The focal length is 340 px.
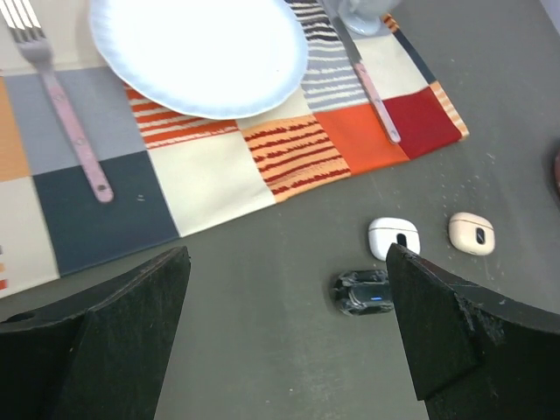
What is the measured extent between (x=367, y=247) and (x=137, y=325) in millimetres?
278

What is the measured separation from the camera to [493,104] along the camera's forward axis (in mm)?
507

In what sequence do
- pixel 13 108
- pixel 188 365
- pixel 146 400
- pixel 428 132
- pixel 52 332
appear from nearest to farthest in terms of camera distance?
pixel 52 332
pixel 146 400
pixel 188 365
pixel 13 108
pixel 428 132

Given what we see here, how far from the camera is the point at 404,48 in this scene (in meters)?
0.471

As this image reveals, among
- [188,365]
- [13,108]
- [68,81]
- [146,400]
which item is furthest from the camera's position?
[68,81]

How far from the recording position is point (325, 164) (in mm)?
354

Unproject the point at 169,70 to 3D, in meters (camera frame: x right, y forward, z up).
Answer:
(-0.112, 0.331, 0.137)

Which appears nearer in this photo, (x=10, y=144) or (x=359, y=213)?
(x=10, y=144)

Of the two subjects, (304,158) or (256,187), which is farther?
(304,158)

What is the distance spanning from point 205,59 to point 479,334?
0.353 m

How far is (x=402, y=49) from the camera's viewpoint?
47.0 centimetres

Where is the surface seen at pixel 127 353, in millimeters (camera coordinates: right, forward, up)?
(-44, 95, -40)

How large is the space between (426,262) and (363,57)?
392 millimetres

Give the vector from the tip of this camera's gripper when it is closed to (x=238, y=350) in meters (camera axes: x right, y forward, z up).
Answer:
(-0.038, 0.127, -0.094)

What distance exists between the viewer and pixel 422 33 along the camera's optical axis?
51.6cm

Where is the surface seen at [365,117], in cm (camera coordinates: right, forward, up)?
(9.7, 40.8, 11.1)

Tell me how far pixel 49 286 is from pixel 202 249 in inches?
4.54

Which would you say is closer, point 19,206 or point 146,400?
point 146,400

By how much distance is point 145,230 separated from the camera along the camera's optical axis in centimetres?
28.5

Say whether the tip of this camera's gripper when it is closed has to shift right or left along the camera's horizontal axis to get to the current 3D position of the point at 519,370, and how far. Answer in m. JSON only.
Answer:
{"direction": "right", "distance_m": 0.043}

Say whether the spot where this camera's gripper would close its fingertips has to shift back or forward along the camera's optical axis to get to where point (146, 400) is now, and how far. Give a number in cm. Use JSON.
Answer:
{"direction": "back", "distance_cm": 4.1}

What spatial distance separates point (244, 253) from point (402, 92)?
0.302 metres

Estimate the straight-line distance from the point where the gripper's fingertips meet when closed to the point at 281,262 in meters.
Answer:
0.168

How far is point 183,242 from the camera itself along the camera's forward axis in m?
0.293

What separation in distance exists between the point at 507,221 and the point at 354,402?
0.983 feet

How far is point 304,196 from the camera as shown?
13.67 inches

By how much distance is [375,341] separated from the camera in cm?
31.6
